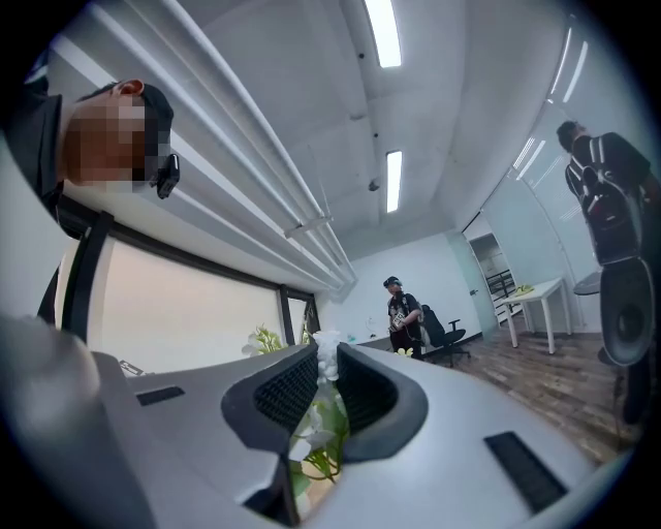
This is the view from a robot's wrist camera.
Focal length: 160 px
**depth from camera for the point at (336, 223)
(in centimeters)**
327

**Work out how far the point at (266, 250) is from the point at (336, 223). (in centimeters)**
226

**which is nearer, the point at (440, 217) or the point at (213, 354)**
point at (213, 354)

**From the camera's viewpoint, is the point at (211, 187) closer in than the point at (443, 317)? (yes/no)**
yes

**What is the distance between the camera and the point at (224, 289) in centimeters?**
111

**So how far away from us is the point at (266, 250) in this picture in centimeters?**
126

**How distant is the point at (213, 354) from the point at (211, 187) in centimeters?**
106

